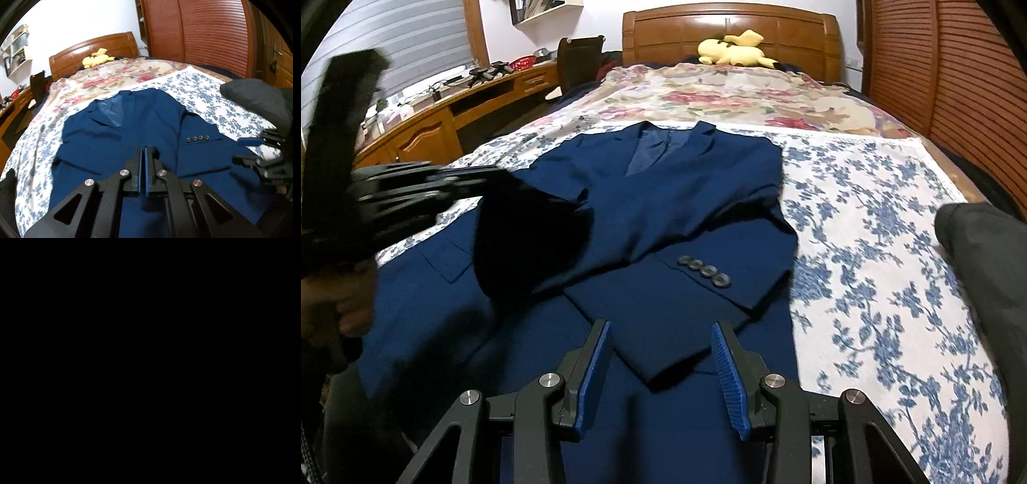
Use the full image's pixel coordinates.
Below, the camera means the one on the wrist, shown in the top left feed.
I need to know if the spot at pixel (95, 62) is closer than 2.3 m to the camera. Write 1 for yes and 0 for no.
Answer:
1
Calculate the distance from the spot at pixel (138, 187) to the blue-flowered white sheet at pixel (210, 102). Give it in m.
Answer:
0.417 m
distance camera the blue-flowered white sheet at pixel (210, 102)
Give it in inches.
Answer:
14.7 in
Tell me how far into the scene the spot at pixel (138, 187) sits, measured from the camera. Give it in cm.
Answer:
6.6 cm
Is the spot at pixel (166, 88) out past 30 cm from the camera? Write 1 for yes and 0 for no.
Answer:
1
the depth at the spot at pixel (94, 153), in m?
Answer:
0.253 m
